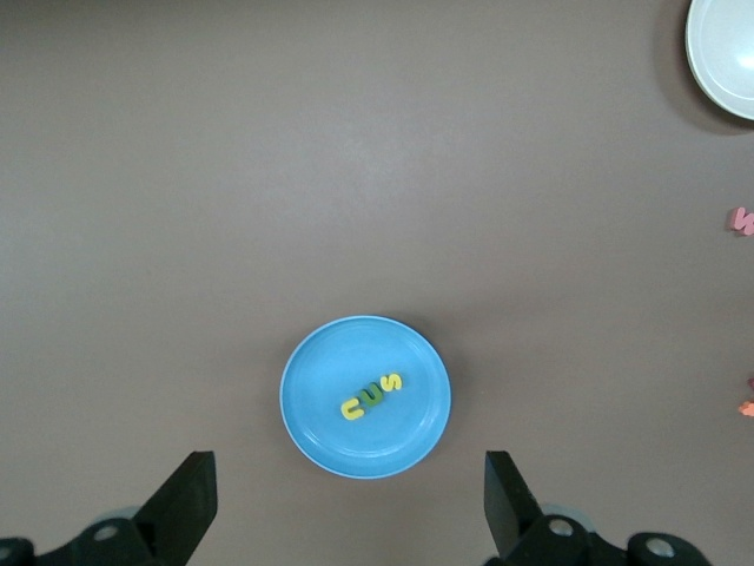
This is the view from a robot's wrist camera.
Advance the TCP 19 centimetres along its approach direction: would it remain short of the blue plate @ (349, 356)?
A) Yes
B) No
A
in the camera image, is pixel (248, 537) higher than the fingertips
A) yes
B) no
B
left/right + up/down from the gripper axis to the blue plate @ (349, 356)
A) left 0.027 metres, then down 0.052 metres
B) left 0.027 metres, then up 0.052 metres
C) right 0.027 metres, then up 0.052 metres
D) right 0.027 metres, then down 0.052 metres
A
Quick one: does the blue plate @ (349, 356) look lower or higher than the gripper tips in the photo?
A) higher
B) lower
A
